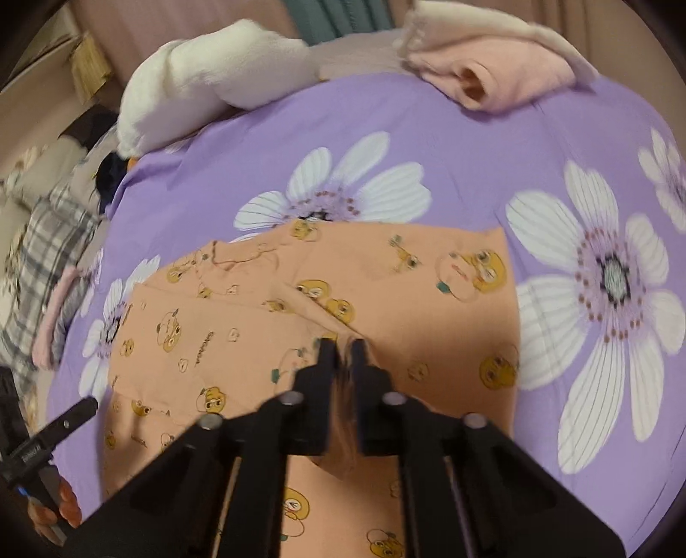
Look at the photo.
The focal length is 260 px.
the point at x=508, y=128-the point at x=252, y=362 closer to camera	The point at x=252, y=362.
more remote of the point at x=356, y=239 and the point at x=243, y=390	The point at x=356, y=239.
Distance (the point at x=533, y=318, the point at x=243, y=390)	21 centimeters.
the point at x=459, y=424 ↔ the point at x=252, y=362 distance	15 centimeters.
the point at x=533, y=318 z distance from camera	14 centimeters.
